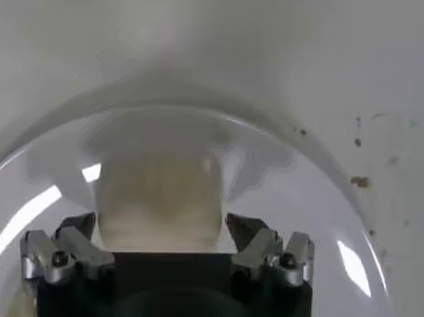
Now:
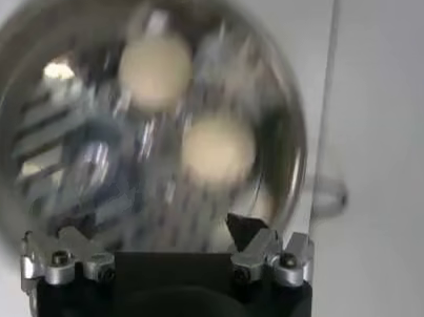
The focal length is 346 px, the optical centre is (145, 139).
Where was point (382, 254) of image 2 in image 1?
out of view
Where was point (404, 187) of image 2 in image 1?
out of view
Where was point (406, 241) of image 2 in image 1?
out of view
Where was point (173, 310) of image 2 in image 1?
on the gripper
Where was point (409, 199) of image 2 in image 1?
out of view
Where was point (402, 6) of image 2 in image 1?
out of view
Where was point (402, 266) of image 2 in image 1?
out of view
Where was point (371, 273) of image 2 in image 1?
out of view
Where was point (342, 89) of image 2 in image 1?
out of view
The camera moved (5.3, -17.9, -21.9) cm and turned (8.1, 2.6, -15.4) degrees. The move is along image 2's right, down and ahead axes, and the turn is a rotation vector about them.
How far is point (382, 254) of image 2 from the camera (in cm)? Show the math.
Match in image 1: out of view, so can't triangulate
Depth by eye ≈ 47.8 cm
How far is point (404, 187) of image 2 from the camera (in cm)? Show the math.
Match in image 1: out of view, so can't triangulate
Depth by eye ≈ 49.9 cm
